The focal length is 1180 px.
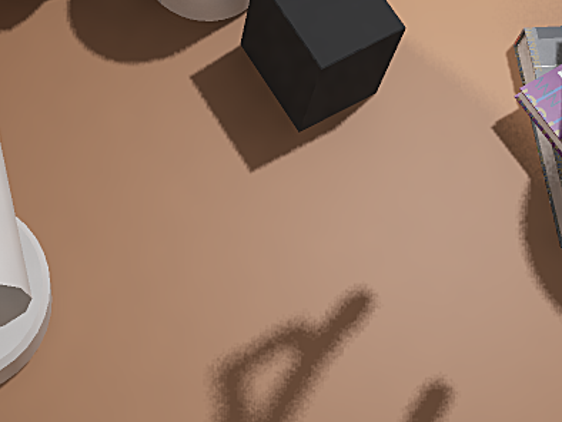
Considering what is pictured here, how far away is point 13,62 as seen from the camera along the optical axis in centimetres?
75.4

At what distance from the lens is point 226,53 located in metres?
0.78

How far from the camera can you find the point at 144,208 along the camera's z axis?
0.73 meters

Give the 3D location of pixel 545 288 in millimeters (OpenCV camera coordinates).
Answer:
(164, 48, 746)

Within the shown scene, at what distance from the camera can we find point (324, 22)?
699 mm

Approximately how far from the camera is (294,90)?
0.74 meters

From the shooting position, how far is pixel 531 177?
2.542 ft

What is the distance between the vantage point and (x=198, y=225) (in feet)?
2.39

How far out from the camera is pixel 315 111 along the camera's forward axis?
2.448ft

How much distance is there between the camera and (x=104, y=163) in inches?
28.99
